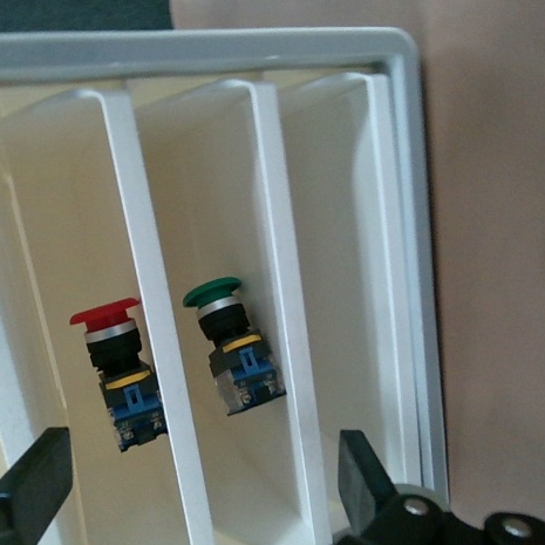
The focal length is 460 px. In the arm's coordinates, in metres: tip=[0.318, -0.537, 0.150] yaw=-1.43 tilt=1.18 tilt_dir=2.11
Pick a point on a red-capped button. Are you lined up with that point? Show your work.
Red-capped button: pixel (108, 315)
Going straight down, the gripper lands at: (503, 346)
Gap right in the picture ≈ -0.116 m
Gap up in the picture ≈ 0.000 m
Picture right, in the arm's axes = (cos(yaw), sin(yaw)) = (cos(-1.43), sin(-1.43)) = (0.140, -0.990)
Picture up, in the arm's axes = (-sin(yaw), cos(yaw)) = (0.990, 0.140)
Move = gap right × picture right + gap up × picture up = -0.116 × (0.140, -0.990) + 0.000 × (0.990, 0.140) = (-0.016, 0.115) m
Goal = tip + move = (0.318, -0.537) + (-0.016, 0.115) = (0.302, -0.422) m
Distance to move = √((-0.016)² + 0.115²) = 0.116 m
Lined up (within 0.02 m)? 0.116 ≥ 0.02, so no
